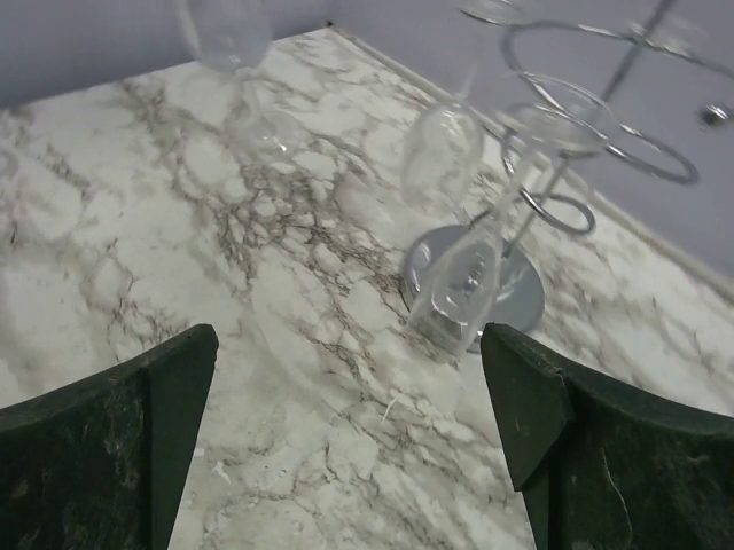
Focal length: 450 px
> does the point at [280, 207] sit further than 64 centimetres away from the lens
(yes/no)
No.
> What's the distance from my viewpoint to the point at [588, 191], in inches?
23.6 inches.
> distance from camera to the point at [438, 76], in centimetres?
70.1 centimetres.
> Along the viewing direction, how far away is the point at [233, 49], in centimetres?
64.2 centimetres.
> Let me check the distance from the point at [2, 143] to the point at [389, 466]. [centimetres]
51.0 centimetres.
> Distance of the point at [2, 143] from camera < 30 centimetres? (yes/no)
No.
